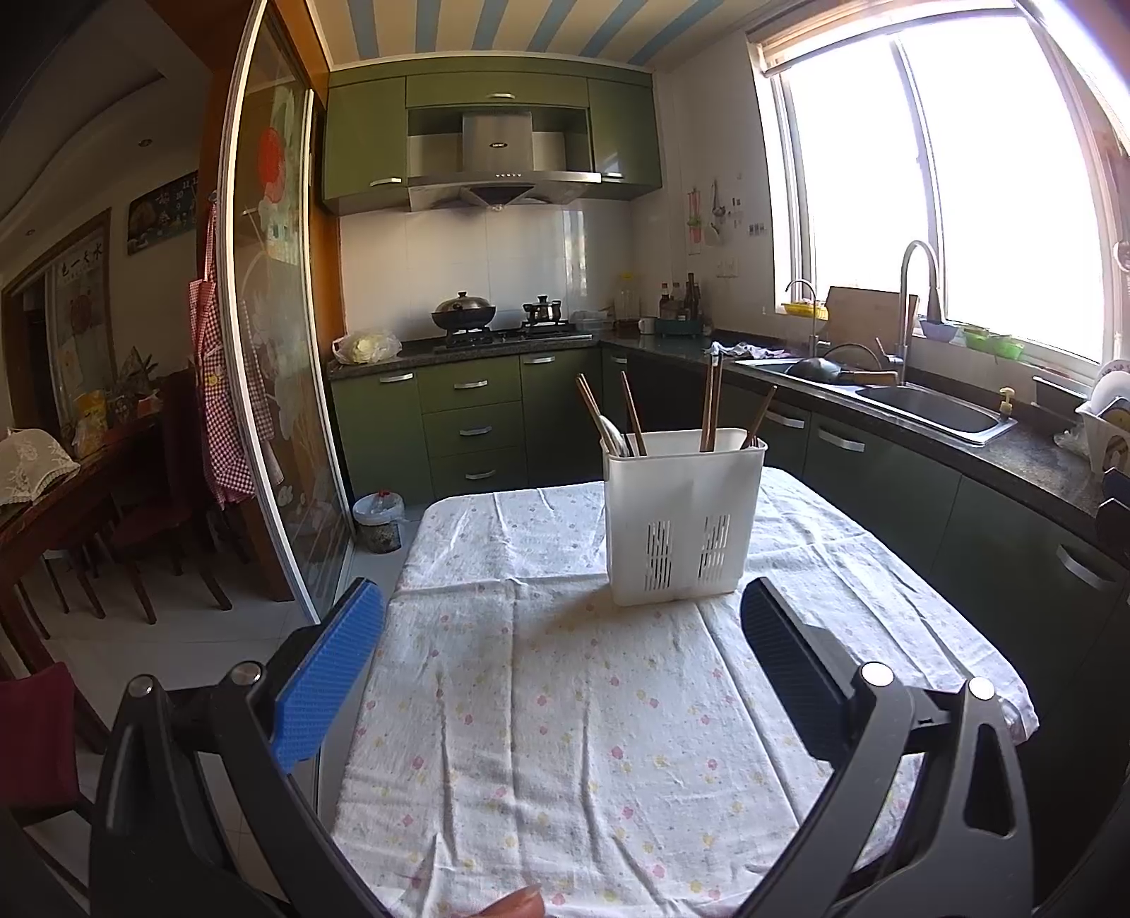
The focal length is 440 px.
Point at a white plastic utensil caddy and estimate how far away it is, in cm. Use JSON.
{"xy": [680, 508], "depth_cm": 36.3}
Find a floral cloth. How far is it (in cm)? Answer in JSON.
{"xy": [621, 760], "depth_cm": 24.7}
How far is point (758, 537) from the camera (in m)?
0.494
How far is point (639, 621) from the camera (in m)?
0.384
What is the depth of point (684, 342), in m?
1.778
